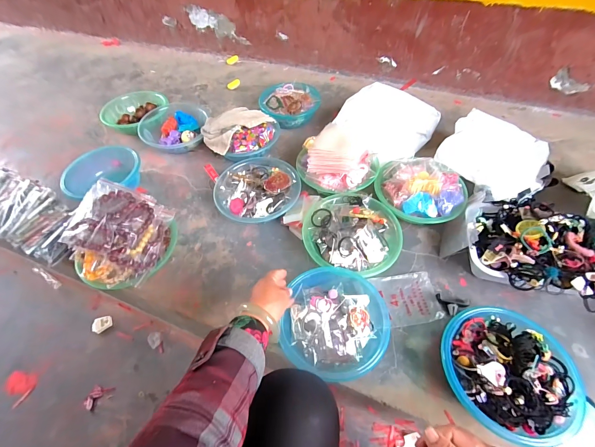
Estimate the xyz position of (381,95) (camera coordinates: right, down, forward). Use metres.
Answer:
(0.299, -0.456, 1.051)

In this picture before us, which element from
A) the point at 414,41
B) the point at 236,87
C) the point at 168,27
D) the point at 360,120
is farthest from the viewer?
the point at 168,27

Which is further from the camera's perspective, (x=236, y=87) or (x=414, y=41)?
(x=236, y=87)

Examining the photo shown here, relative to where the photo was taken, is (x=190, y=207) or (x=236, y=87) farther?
(x=236, y=87)

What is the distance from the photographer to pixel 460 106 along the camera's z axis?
46.61 inches

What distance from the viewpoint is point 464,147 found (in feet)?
2.93

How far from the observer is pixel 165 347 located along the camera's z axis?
0.82m

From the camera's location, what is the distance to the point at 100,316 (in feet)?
2.90

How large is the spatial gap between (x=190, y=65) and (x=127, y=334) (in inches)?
49.30

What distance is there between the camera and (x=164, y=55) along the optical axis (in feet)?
5.08

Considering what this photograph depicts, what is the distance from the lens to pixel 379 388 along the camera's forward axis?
0.59 meters

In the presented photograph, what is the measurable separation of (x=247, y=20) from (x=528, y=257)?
1377 mm

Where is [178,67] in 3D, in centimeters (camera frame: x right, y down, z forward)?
(-58.3, -76.3, 144.3)

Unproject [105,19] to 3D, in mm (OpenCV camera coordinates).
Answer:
(-1035, -1094, 1584)

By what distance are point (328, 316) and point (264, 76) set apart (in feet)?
3.97

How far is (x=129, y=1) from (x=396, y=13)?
1287mm

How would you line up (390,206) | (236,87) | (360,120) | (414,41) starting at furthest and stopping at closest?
(236,87)
(414,41)
(360,120)
(390,206)

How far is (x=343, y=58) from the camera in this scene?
128.5 cm

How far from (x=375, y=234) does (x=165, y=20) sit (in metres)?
1.51

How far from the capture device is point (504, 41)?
1042mm

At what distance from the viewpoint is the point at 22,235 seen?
782 mm

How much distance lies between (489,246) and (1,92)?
6.476ft

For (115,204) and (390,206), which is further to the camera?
(390,206)
